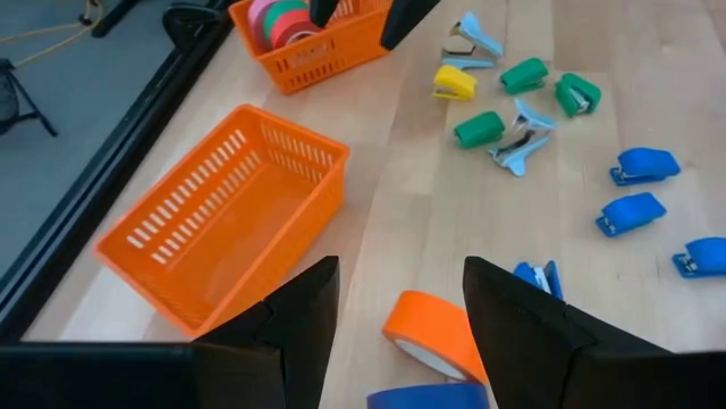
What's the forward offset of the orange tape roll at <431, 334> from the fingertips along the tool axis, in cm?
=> 5.1 centimetres
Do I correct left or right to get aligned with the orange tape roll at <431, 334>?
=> Right
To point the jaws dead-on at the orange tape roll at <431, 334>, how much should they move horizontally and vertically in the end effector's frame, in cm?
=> Right: 2.2 centimetres, down: 6.4 centimetres
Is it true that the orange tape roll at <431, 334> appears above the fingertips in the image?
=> No
